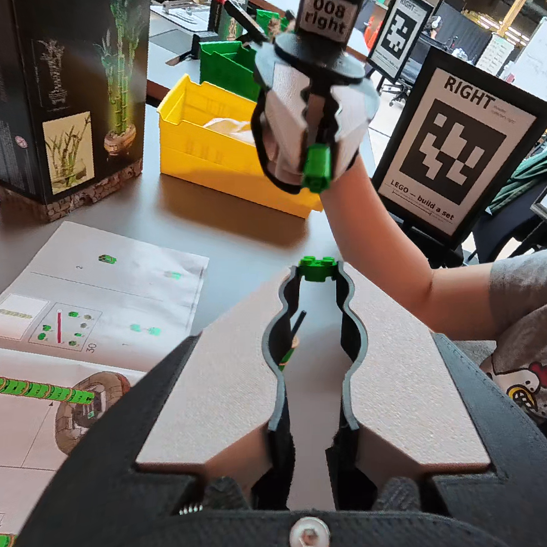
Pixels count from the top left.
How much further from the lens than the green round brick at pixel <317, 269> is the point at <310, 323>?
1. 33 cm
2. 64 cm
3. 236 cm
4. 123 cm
1

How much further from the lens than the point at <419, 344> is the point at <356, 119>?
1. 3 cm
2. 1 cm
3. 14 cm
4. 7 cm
3

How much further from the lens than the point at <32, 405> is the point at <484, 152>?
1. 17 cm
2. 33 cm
2

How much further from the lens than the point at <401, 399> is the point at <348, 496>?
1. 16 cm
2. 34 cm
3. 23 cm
3

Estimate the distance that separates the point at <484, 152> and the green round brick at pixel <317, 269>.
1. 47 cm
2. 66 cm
2

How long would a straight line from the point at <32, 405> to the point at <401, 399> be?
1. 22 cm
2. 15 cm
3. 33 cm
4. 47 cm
3

